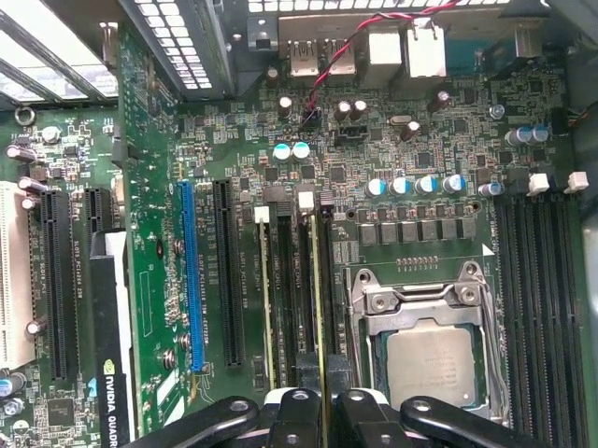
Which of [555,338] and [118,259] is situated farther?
[555,338]

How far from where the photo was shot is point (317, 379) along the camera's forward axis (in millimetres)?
139

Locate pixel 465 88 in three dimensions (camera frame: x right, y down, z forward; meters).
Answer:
(0.089, -0.075, 0.195)

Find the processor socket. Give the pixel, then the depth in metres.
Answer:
(425, 327), 0.184 metres

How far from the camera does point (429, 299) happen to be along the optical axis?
0.19m

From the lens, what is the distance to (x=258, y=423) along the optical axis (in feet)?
0.33

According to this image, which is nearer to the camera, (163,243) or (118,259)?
(118,259)

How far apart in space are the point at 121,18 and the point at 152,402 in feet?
0.41

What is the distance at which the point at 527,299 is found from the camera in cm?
19.2

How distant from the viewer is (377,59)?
16.4 cm

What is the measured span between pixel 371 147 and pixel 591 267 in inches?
5.26

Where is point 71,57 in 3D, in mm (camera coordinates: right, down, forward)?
(-88, -67, 143)

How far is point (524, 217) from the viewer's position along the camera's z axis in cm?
19.1

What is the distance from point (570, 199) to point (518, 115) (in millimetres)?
52

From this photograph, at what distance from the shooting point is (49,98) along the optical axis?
17.5 cm

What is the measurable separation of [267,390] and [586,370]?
166mm

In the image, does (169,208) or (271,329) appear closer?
(169,208)

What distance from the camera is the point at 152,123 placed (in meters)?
0.14
